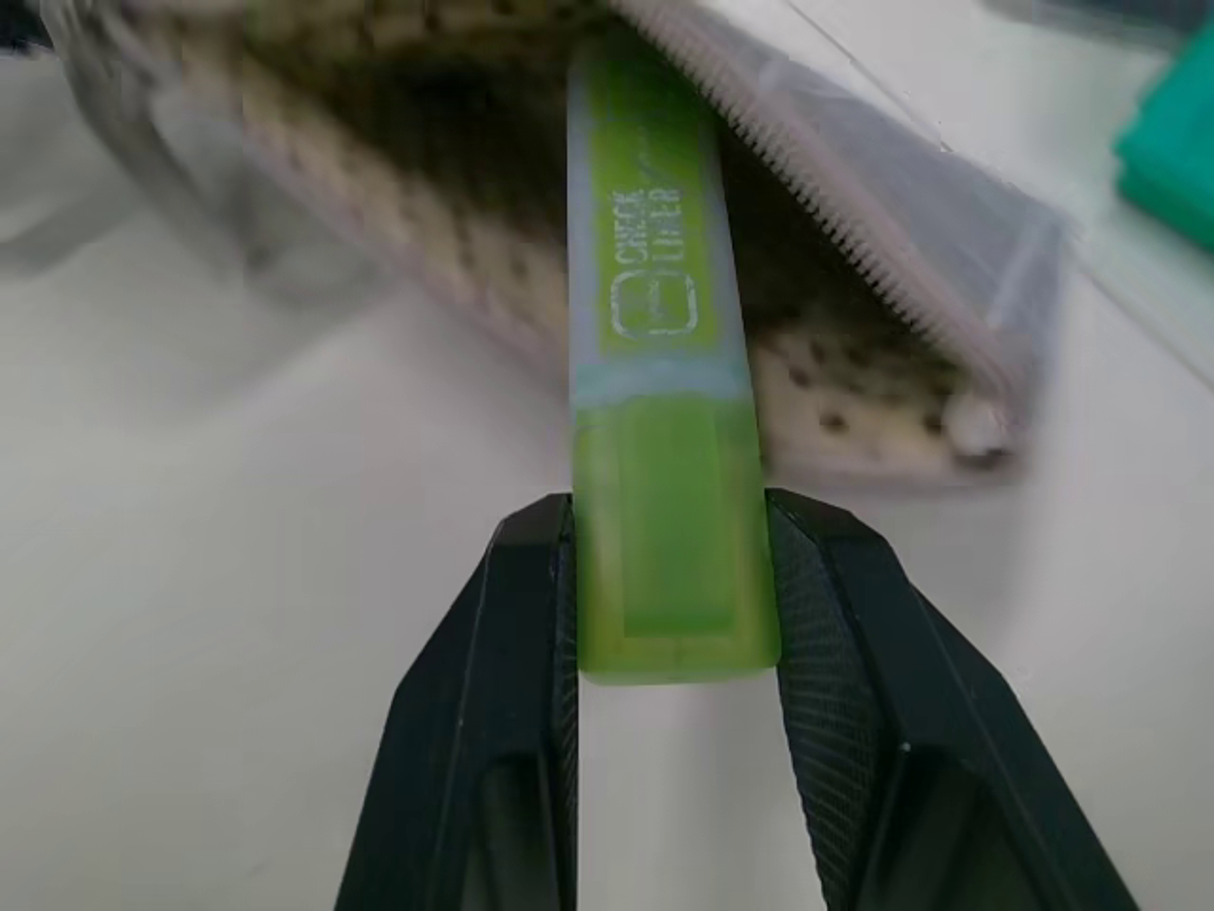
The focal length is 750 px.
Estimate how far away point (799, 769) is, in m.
0.079
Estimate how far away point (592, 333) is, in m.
0.100
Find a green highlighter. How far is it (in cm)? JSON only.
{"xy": [676, 589], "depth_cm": 8.5}
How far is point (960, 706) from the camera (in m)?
0.061
